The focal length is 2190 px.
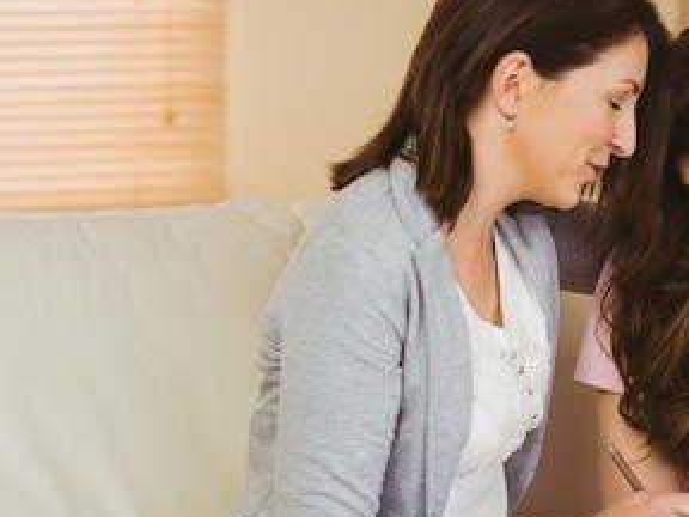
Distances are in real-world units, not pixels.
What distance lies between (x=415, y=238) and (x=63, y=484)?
0.68m

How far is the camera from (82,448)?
9.01 feet

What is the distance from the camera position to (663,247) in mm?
2582

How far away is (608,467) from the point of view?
2610 mm

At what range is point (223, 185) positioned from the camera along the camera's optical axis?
3.92 metres

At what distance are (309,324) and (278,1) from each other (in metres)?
1.75

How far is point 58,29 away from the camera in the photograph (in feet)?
12.5

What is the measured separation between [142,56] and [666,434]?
157cm

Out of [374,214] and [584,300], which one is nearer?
[374,214]

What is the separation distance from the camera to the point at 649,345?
2575 mm

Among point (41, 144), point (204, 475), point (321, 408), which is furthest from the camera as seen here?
point (41, 144)

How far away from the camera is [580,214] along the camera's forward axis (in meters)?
2.66

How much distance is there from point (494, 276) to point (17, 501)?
26.7 inches

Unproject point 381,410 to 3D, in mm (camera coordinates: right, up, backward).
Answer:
(38, -154, -2223)

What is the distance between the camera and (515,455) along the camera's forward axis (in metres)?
2.50

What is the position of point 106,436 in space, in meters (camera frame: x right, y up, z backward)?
(-0.30, -0.22, -2.76)

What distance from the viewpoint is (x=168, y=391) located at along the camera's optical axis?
2.79 metres

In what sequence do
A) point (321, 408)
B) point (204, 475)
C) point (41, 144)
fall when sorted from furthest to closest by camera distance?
point (41, 144), point (204, 475), point (321, 408)

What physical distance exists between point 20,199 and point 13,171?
51 mm

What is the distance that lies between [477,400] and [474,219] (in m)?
0.20

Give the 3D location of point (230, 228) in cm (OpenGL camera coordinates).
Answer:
(-15, 4, -294)

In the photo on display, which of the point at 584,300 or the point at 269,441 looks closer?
the point at 269,441
